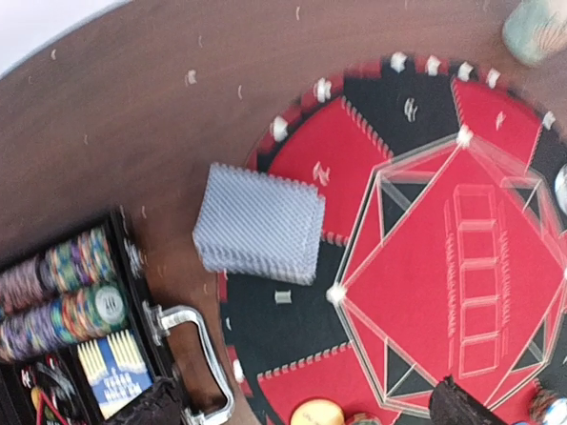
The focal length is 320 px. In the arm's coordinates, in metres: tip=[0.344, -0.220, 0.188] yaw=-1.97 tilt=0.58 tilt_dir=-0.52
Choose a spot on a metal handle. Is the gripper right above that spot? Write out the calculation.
Metal handle: at (200, 424)
Going straight down, the gripper lands at: (291, 328)
Offset right in the picture ≈ -0.078 m
Offset up in the picture ≈ -0.083 m
Picture right, in the arm's axes = (cos(yaw), sin(yaw)) = (cos(-1.97), sin(-1.97)) = (-0.389, -0.921)
Picture up, in the arm's axes = (-sin(yaw), cos(yaw)) = (0.921, -0.389)
Move = offset right * picture right + offset up * picture up = -0.078 * (-0.389, -0.921) + (-0.083) * (0.921, -0.389) = (-0.046, 0.104) m
New position = tip + move = (0.344, -0.220) + (-0.046, 0.104) = (0.298, -0.116) m
Length of the move = sqrt((-0.046)^2 + 0.104^2) = 0.114 m
Lined up (within 0.02 m)? 0.114 >= 0.02, so no
